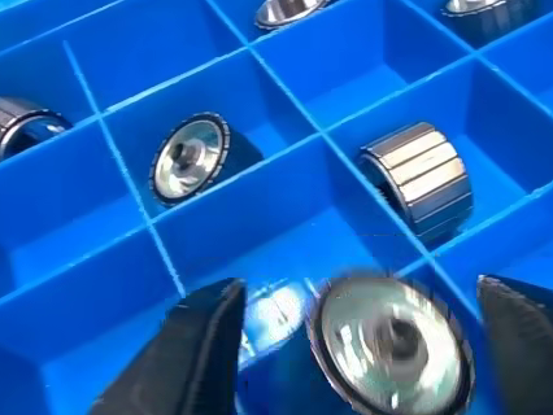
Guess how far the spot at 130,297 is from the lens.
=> 6.0 inches.
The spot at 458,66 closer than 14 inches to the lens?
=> Yes.
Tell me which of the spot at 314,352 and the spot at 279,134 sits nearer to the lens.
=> The spot at 314,352.
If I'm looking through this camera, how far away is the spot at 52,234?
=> 7.3 inches.
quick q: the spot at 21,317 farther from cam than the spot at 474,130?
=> No.
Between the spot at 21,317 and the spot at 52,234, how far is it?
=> 2.1 inches.
